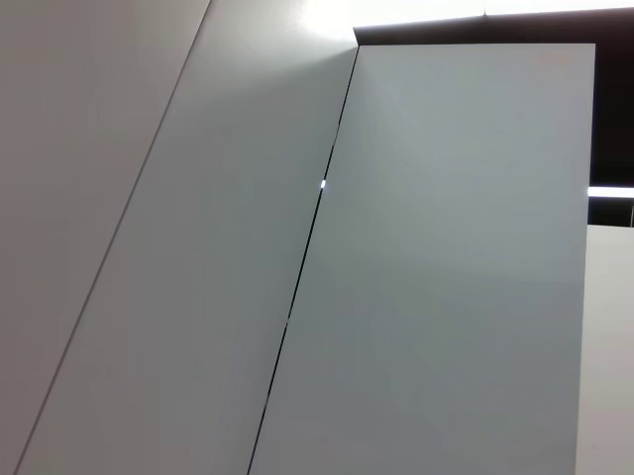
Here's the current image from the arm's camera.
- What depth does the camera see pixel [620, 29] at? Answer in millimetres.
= 2549
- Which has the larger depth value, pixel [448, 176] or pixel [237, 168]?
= pixel [448, 176]
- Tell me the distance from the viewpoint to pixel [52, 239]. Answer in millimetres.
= 470
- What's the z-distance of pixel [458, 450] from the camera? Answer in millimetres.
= 763
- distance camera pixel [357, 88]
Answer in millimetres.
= 1139
